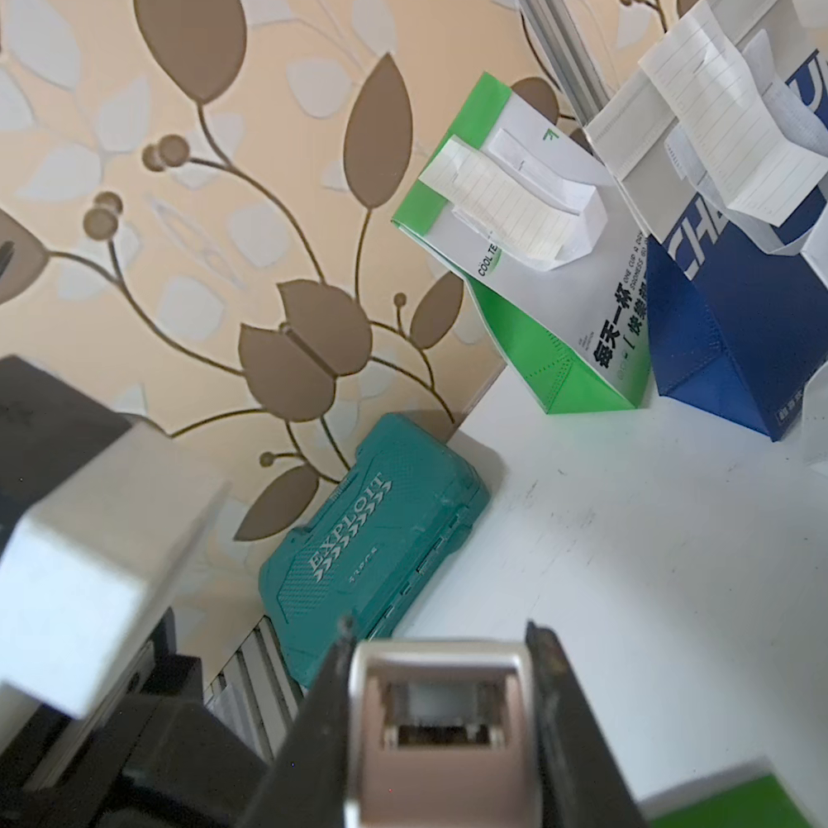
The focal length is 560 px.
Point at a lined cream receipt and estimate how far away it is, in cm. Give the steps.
Location: (763, 173)
Edges: (664, 38), (797, 207)
Size in the image = sqrt((797 - 664)^2 + (207 - 38)^2) = 215 px
Real size: about 12.8 cm
Distance = focal length * real size / size in the image = 560 * 12.8 / 215 = 33.3 cm
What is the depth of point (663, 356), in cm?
44.0
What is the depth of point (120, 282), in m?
0.53
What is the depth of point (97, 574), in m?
0.08
